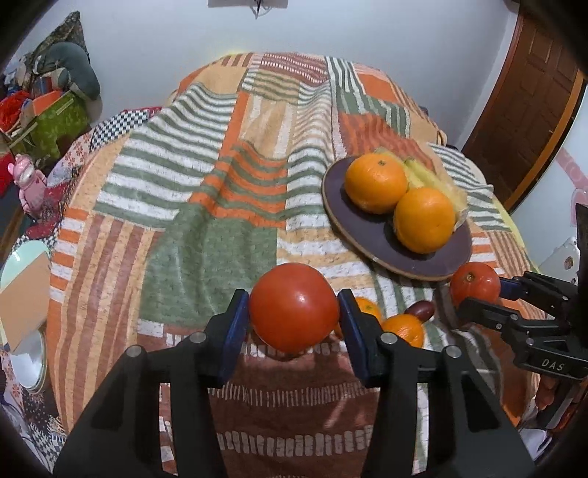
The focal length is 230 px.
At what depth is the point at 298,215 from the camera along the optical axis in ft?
0.701

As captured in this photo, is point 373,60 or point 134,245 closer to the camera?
point 134,245

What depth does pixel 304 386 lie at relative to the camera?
12.4 centimetres

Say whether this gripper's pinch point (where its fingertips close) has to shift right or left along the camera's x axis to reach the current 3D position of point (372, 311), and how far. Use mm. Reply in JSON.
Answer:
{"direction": "right", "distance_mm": 53}

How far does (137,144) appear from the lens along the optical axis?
0.201 meters

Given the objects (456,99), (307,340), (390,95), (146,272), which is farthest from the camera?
(456,99)

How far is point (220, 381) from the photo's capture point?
62 millimetres

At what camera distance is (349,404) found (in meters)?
0.117

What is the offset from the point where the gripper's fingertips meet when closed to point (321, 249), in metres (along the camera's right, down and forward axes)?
(0.023, -0.024, 0.067)

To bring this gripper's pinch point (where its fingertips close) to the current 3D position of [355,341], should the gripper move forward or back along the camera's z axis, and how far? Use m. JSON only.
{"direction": "back", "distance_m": 0.051}

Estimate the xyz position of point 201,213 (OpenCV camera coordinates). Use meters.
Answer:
(-0.078, -0.020, 0.178)

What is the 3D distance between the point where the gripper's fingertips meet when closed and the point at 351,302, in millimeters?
39

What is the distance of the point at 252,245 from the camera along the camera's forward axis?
188 millimetres

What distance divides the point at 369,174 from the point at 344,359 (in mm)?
163

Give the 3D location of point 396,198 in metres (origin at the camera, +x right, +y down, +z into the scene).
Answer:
(0.099, -0.038, 0.203)

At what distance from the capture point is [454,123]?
1.526 m

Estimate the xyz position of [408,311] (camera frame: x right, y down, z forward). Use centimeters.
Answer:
(9.4, 6.1, 16.3)

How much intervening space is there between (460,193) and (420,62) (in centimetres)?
152.4

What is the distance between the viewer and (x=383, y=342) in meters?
0.072

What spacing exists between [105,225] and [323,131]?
0.965 feet

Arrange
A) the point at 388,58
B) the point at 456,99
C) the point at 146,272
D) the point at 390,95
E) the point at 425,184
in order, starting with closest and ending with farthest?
the point at 146,272, the point at 425,184, the point at 390,95, the point at 388,58, the point at 456,99

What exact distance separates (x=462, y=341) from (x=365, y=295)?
106 mm

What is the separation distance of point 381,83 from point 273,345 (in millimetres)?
717

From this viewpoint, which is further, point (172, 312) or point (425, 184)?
point (425, 184)

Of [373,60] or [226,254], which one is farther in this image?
[373,60]

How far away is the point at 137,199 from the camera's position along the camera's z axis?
0.192 meters

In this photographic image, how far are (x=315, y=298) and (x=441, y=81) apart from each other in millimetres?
1994
